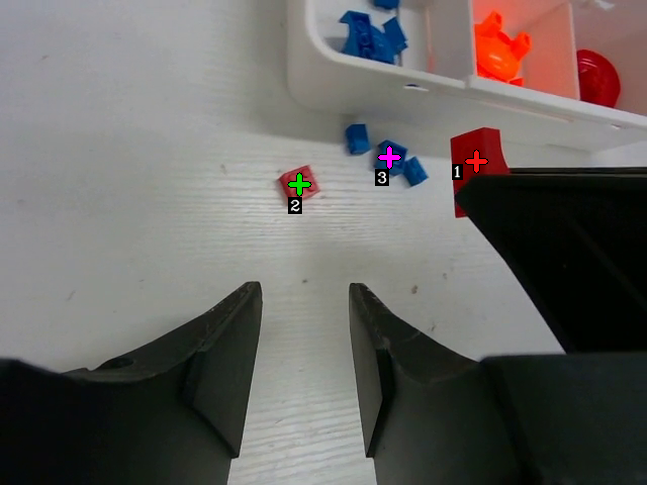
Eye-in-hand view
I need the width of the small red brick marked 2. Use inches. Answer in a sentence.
The small red brick marked 2 is approximately 0.7 in in width.
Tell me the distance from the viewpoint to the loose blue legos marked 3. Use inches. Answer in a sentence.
The loose blue legos marked 3 has a depth from the camera of 9.1 in.
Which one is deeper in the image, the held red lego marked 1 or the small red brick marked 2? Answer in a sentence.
Out of the small red brick marked 2 and the held red lego marked 1, the one further from the camera is the small red brick.
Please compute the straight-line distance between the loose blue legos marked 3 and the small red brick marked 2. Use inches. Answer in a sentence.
From the loose blue legos marked 3 to the small red brick marked 2 it is 2.4 in.
